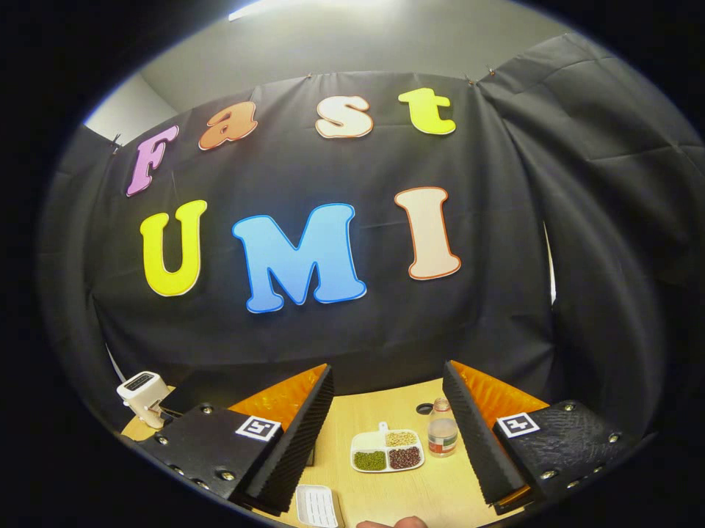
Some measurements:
Q: The spot at (424, 378) is less than 45 cm from camera, true?
1) Yes
2) No
A: 2
Q: At what distance from the camera does the spot at (339, 303) appear?
1) 60.7 cm
2) 29.8 cm
A: 1
Q: What distance is there between the spot at (238, 134) and the spot at (500, 253)?
1) 49.5 cm
2) 91.1 cm
A: 2
Q: How big is the depth gap between the spot at (238, 134) and the spot at (540, 137)?
1) 14.7 cm
2) 26.1 cm
A: 1
Q: What is the distance between the camera and the spot at (396, 198)?
1) 18.9 cm
2) 33.9 cm
3) 10.6 cm
4) 60.7 cm
A: 4
Q: Where along the depth axis is the spot at (500, 253), counting from the camera?
1) 255.3 cm
2) 121.5 cm
3) 57.8 cm
A: 3
